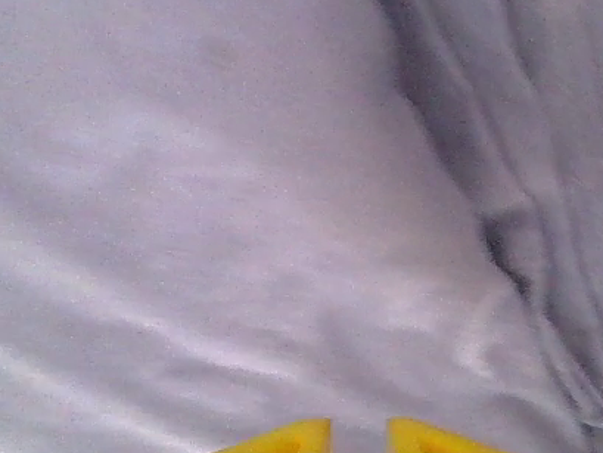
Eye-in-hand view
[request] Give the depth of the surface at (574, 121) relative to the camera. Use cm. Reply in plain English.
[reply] The depth is 11.1 cm.
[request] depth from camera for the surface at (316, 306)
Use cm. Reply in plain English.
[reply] Estimated at 15.6 cm.
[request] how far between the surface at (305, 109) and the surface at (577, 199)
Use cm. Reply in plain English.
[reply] Approximately 6.4 cm.
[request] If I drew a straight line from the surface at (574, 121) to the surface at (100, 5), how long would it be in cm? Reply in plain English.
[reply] About 12.0 cm, straight-line.
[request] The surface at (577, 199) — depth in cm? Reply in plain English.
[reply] Depth: 11.6 cm.
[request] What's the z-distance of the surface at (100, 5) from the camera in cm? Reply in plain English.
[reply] It's about 15.4 cm away.
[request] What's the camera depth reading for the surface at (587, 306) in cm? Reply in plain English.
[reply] It's roughly 12.4 cm from the lens.
